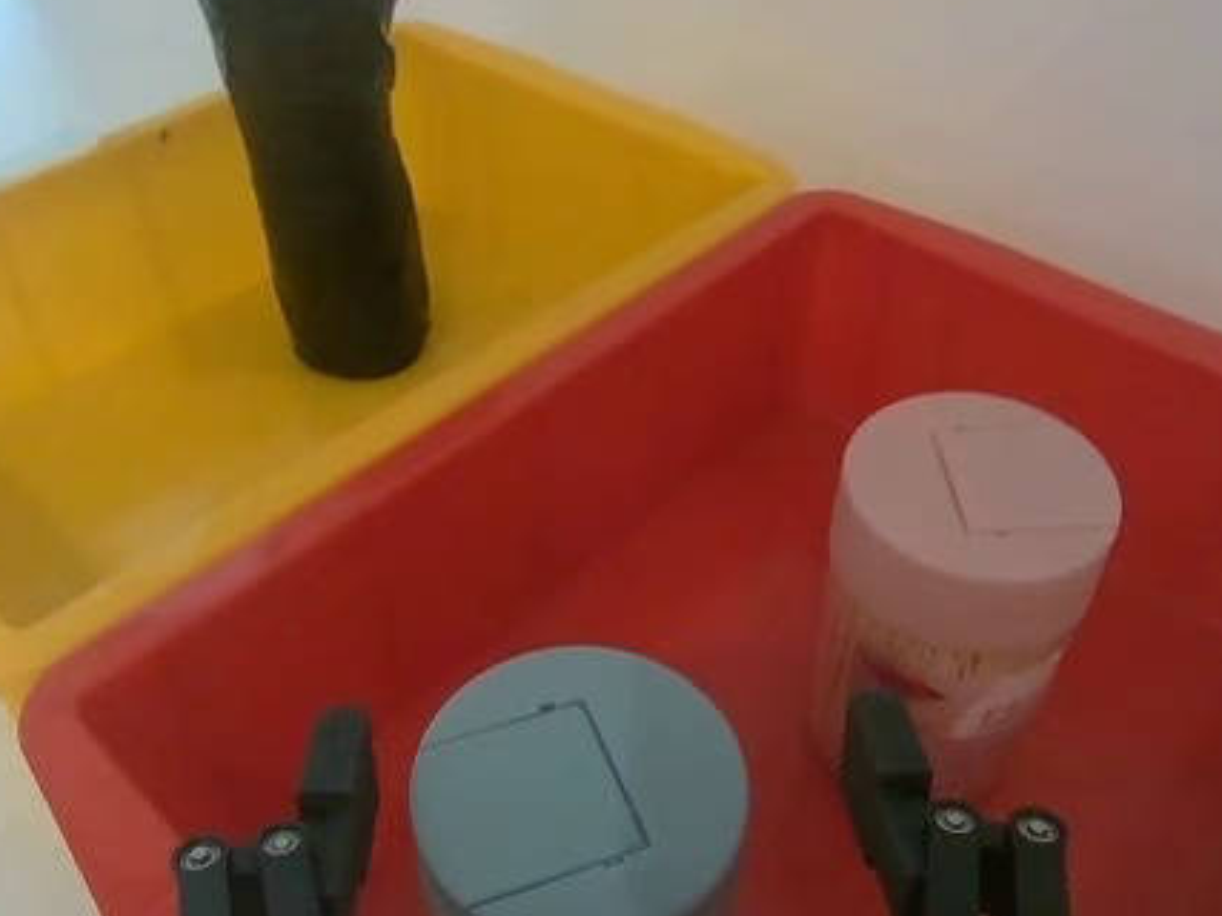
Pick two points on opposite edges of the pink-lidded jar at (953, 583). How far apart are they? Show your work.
Actual size ≈ 4.8 cm
Edge pixels: (833, 526), (1071, 639)
Apparent size = √((1071 − 833)² + (639 − 526)²) = 263 px
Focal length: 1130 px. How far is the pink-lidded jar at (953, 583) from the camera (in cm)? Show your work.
Distance from the camera = focal length × actual size ÷ apparent size = 1130 × 4.8 ÷ 263 = 20.6 cm
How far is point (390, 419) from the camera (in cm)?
24.8
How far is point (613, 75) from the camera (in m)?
0.432
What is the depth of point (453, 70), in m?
0.400
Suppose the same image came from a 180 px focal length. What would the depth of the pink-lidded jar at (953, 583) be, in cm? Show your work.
Distance from the camera = focal length × actual size ÷ apparent size = 180 × 4.8 ÷ 263 = 3.3 cm
